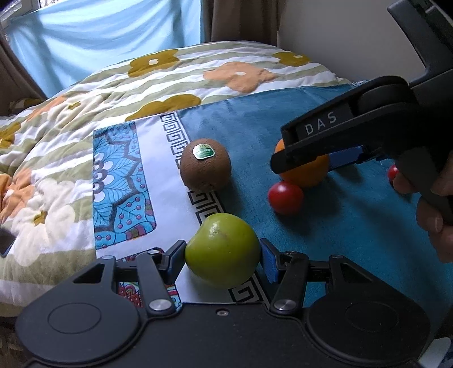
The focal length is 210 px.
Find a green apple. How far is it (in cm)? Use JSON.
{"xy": [224, 252], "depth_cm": 11.9}
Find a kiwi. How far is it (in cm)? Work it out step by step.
Position in the image: (209, 174)
Edges: (179, 165), (230, 165)
Size in pixels = 230 - 179 = 51 px
True size: about 4.8 cm
Distance from the camera = focal length * true size / size in pixels = 210 * 4.8 / 51 = 19.8 cm
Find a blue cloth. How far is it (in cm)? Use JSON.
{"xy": [79, 50], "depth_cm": 87.8}
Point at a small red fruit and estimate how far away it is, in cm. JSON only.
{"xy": [285, 197], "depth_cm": 18.1}
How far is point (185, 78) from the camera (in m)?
0.742
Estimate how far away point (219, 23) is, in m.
1.045
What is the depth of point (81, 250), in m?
0.360
